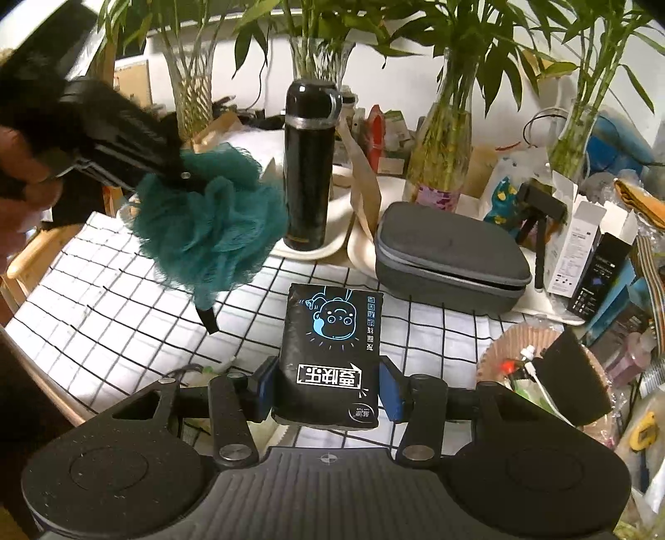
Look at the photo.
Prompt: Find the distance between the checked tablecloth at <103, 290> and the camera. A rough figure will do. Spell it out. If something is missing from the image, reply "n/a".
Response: three hundred seventy-two millimetres

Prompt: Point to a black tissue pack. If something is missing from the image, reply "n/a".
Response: <332, 352>

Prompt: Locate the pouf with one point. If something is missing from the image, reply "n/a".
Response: <212, 232>

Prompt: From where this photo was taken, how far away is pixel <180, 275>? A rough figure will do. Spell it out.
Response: one hundred ninety-eight millimetres

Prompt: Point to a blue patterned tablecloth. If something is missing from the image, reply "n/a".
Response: n/a

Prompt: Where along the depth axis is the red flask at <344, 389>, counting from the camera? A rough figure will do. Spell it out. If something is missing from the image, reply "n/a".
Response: n/a

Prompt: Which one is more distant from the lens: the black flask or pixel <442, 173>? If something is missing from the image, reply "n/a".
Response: pixel <442, 173>

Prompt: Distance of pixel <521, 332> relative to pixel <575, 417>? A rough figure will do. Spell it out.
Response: one hundred thirty-nine millimetres

